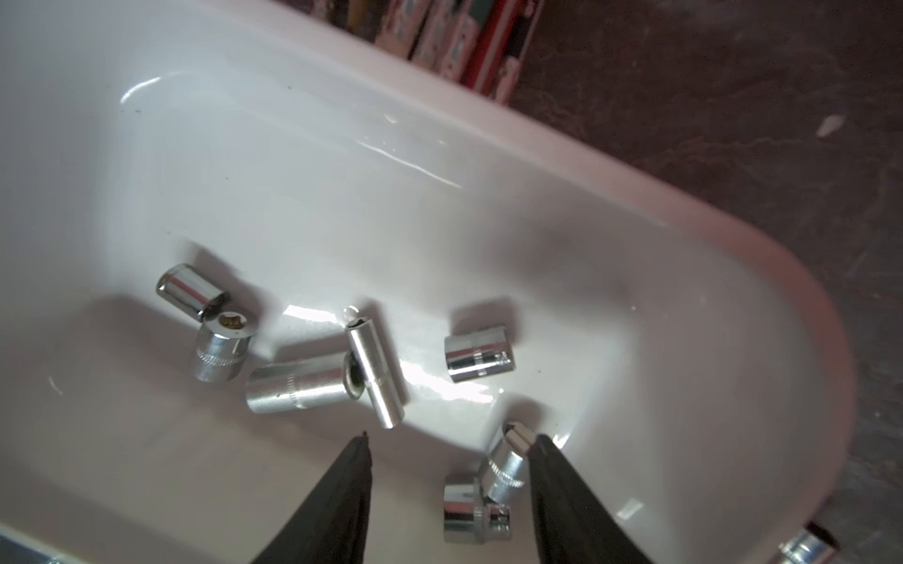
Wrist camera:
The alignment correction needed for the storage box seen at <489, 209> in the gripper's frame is 1.6 centimeters to the right and 5.6 centimeters up.
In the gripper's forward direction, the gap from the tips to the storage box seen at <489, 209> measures 5.6 centimeters.
